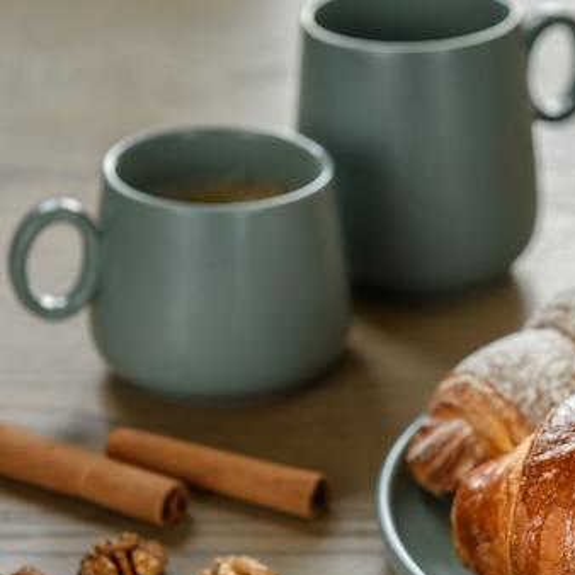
[INFO] estimated depth of the cinnamon stick at pixel (x=223, y=472): 833 millimetres
[INFO] the spot at pixel (x=417, y=55) depth (from camera): 918 millimetres
[INFO] the spot at pixel (x=466, y=516) distance to camera: 745 millimetres
[INFO] the spot at pixel (x=170, y=264) depth estimate: 863 millimetres
[INFO] depth at the spot at pixel (x=46, y=473): 828 millimetres
